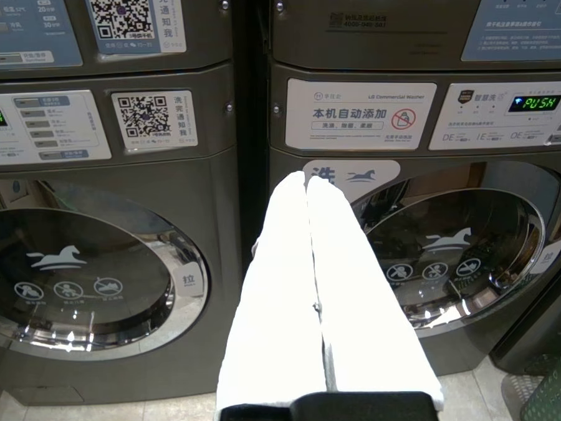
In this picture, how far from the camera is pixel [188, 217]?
677 millimeters

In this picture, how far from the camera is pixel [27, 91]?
477 millimeters

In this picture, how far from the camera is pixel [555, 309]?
1033 millimeters

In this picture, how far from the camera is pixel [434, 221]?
749 millimeters

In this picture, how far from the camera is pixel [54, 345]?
878 millimeters

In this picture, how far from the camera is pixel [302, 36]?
482 millimeters

